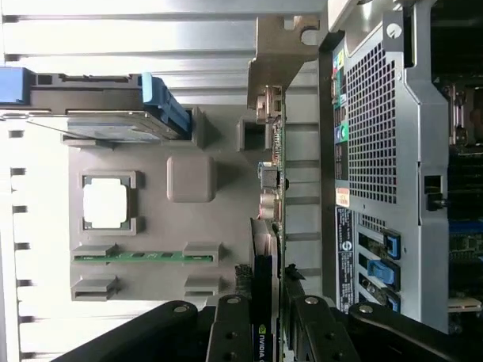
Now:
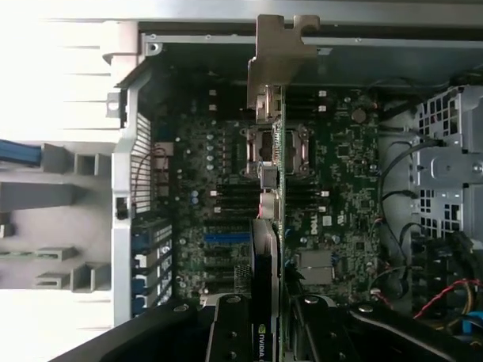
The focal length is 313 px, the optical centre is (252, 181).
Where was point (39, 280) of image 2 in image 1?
[189, 290]
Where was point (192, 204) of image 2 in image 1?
hidden
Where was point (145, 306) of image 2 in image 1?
hidden
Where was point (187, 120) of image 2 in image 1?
hidden
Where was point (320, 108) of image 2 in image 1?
out of view
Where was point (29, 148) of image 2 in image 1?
[185, 112]
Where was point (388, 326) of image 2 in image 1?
on the gripper
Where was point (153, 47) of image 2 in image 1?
out of view
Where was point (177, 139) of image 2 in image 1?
hidden
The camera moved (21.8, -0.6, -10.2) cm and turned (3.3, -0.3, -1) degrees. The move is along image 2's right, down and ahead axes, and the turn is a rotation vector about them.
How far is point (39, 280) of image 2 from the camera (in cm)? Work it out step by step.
Match in image 1: (189, 290)
Lens distortion: small
With the camera's turn undone = (189, 290) rotated by (-3.3, 0.3, 1) degrees = (187, 309)
Shift in x = 187 - 39 = 148 px
Pixels from centre = 187 - 252 = -65 px
Depth = (focal length × move right - pixels from centre × move ahead) / shift = (313 × 21.8 - (-65) × (-10.2)) / 148 = (6823.4 - 663) / 148 = 6160.4 / 148 = 41.6 cm
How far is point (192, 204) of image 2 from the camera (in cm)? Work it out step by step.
Match in image 1: hidden, so can't triangulate
Depth by eye ≈ 42.4 cm
